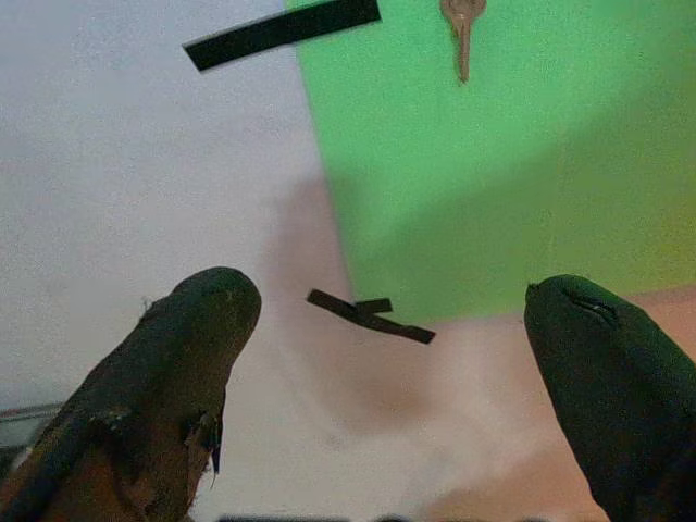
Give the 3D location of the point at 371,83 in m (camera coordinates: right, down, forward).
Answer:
(0.012, -0.110, 0.274)

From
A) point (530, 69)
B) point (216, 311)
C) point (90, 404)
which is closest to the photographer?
point (90, 404)

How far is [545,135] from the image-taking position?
0.293 metres

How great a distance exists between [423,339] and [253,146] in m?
0.227

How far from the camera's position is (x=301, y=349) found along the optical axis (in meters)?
0.413

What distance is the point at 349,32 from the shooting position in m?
0.257

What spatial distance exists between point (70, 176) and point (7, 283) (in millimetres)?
130

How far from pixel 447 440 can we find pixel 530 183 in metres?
0.324

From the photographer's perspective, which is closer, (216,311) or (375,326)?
(216,311)

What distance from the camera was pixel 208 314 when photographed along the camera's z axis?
0.080m

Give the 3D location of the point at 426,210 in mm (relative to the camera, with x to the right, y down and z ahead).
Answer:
(55, -37, 327)

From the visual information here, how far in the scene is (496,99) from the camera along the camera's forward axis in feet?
0.916

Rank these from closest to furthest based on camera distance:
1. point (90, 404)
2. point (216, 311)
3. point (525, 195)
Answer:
point (90, 404), point (216, 311), point (525, 195)

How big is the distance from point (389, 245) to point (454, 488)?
0.398 m

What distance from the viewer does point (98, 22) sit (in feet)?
0.840

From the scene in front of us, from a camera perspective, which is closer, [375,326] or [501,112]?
[501,112]

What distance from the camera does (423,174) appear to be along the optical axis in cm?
31.0

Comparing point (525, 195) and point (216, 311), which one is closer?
point (216, 311)

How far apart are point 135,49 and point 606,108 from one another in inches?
11.61

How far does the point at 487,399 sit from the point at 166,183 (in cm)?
36.8

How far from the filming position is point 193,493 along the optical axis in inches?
2.93

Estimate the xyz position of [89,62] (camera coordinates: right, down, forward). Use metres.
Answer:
(-0.160, -0.121, 0.268)

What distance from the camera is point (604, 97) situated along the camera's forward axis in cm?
27.8
